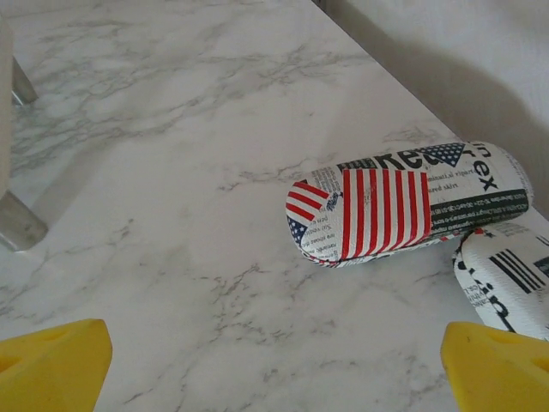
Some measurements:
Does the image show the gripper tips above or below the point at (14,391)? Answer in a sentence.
The gripper tips appear above the point at (14,391) in the image.
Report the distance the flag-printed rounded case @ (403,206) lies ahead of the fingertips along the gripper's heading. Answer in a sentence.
The forward offset of the flag-printed rounded case from the gripper's fingertips along the gripper's axis is 11.3 centimeters.
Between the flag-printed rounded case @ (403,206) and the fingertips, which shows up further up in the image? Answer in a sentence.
In the image, the flag-printed rounded case @ (403,206) appears further up.
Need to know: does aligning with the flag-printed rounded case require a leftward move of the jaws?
no
